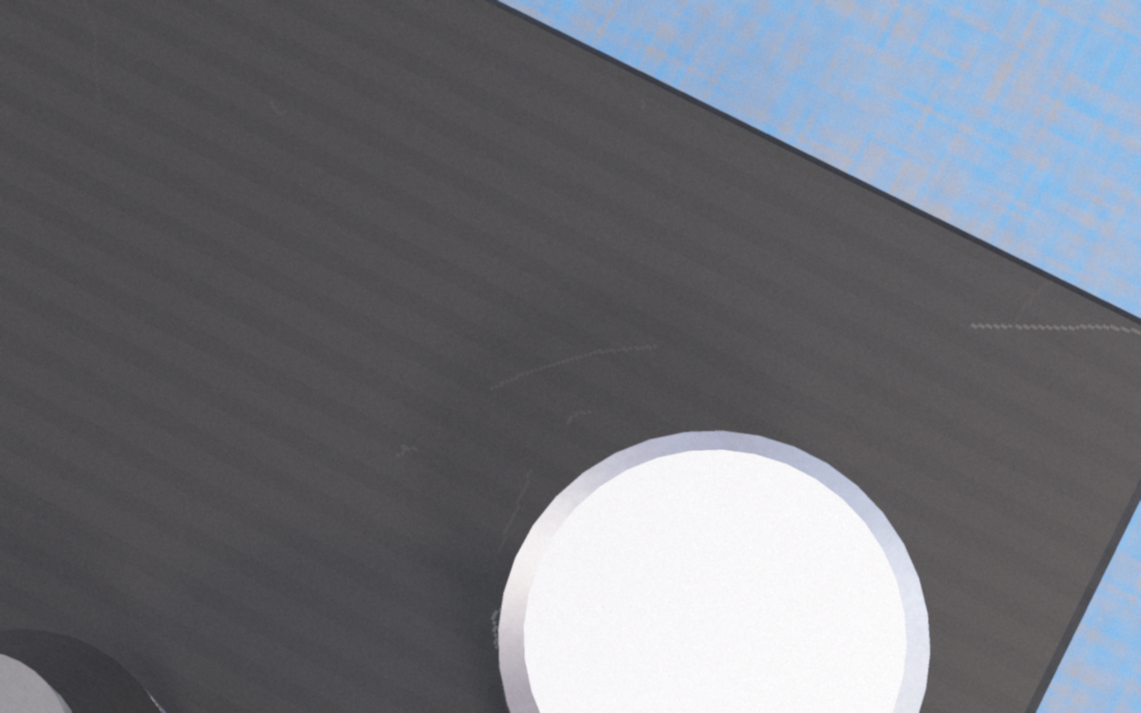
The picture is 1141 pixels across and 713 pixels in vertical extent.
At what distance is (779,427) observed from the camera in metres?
0.61

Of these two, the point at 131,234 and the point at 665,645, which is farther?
the point at 131,234

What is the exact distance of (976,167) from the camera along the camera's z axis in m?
1.36

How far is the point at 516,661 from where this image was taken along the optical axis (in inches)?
18.89

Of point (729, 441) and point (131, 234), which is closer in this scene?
point (729, 441)

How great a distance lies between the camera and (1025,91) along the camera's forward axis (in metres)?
1.36

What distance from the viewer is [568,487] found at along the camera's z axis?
1.605ft

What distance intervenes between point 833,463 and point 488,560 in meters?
0.07

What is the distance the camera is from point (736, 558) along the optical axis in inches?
18.99

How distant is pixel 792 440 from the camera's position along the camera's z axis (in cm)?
61.2

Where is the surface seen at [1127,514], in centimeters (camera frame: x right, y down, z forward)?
(10.7, 3.1, 60.9)

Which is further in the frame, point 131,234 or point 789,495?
point 131,234

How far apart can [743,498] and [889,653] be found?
0.03m

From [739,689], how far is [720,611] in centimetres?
1.2

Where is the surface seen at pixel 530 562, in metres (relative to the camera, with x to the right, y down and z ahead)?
(-0.006, 0.032, 0.484)

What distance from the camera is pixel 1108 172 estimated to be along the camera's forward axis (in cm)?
135.6

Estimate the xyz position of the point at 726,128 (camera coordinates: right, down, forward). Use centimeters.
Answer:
(3.1, -4.5, 62.9)

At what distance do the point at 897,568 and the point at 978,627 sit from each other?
0.409 feet

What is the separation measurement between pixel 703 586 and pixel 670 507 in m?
0.01

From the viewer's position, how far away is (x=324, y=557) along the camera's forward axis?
0.61m

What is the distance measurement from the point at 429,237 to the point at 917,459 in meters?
0.10
